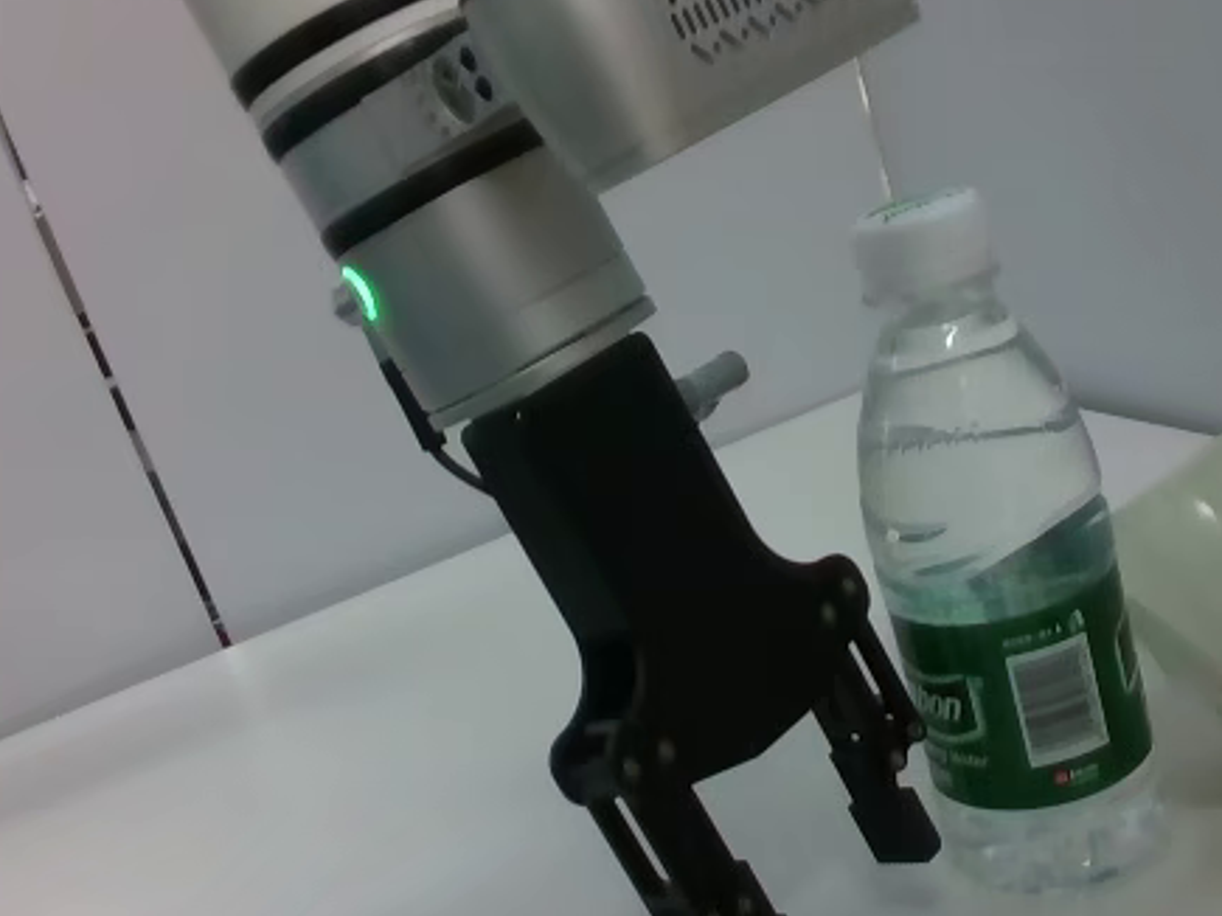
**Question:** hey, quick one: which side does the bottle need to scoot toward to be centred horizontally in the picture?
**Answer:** left

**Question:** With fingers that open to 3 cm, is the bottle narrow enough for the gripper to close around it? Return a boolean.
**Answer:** false

